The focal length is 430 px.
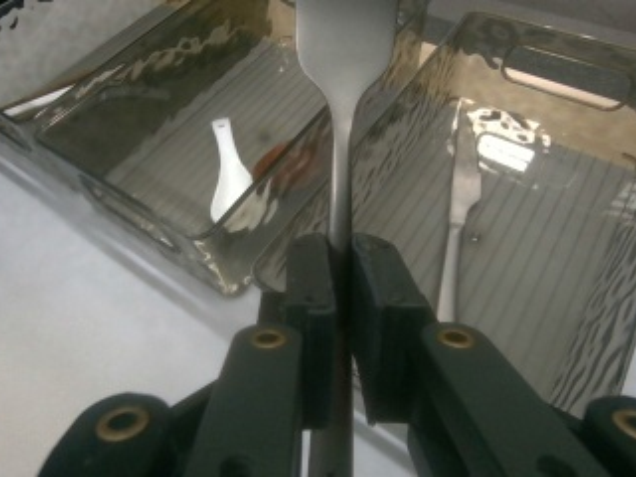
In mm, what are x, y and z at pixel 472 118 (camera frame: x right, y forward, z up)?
(125, 356, 98)

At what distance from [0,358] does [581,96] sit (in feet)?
1.426

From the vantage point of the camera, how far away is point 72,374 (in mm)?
260

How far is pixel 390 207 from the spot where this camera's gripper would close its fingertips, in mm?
209

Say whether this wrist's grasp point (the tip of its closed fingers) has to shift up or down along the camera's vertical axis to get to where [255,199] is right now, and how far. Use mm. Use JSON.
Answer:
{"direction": "up", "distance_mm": 28}

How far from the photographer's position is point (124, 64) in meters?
0.310

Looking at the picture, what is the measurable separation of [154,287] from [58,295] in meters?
0.069

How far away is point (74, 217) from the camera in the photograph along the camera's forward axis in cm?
32.7

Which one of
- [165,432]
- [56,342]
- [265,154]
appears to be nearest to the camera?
[165,432]

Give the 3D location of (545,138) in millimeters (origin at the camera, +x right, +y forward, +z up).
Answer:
(177, 343, 78)

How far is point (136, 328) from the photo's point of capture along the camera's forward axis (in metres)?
0.275

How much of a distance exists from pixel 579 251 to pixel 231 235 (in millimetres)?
225

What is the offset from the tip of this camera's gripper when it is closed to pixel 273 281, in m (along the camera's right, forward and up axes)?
(-0.026, 0.094, -0.014)

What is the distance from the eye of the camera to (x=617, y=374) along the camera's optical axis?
17.4cm

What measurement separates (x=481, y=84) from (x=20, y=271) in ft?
1.248

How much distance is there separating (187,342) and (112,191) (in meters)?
0.102

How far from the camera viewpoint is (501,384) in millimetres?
58

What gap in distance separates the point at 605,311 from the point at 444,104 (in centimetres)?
20.4

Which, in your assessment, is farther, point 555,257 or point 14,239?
point 14,239

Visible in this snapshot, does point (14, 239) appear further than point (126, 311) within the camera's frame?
Yes

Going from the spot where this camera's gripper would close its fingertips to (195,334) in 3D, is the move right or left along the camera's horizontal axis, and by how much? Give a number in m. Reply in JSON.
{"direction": "left", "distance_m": 0.082}

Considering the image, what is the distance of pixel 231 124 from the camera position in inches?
14.55

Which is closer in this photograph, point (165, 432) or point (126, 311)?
point (165, 432)

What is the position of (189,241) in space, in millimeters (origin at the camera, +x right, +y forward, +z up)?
(-67, 224, -2)

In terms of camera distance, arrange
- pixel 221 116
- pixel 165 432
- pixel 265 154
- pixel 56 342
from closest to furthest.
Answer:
pixel 165 432
pixel 56 342
pixel 265 154
pixel 221 116

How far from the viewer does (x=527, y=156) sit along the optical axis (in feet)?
1.097

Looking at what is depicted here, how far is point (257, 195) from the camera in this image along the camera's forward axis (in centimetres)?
24.0
